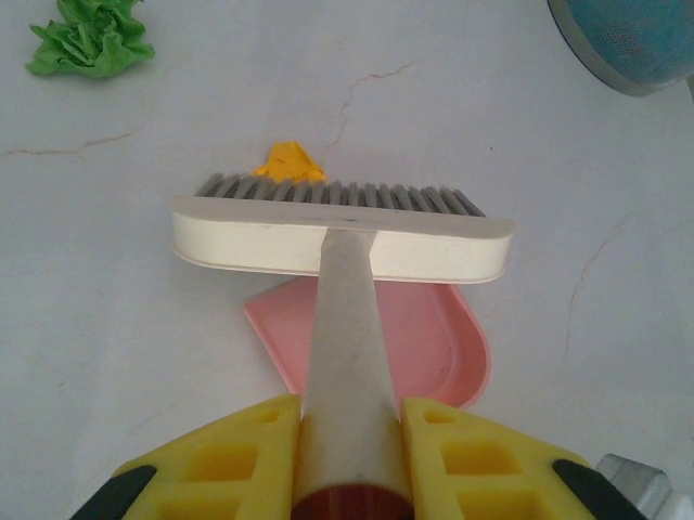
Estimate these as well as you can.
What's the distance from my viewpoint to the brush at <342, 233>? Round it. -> about 17 centimeters
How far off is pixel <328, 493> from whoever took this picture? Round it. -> about 7 centimeters
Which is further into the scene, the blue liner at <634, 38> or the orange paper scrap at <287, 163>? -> the blue liner
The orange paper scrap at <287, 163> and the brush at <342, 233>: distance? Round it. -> about 13 centimeters
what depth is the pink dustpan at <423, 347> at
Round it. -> about 31 centimeters
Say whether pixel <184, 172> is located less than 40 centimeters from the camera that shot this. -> yes
